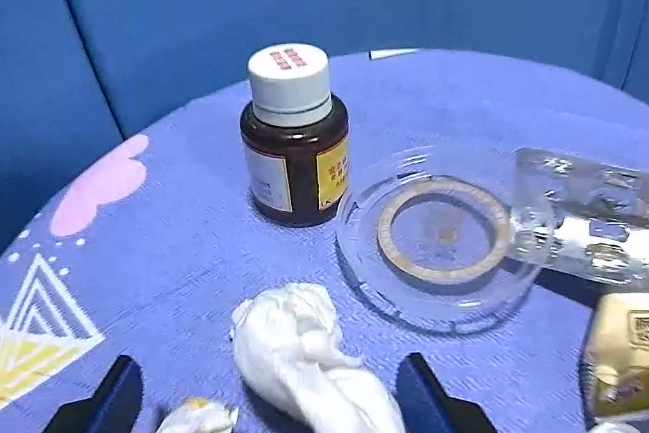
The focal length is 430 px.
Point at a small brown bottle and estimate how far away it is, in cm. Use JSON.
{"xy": [291, 124], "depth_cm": 15.2}
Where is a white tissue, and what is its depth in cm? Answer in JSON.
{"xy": [288, 337], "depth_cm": 11.0}
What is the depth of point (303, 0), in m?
0.32
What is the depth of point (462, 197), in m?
0.18
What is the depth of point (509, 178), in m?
0.19
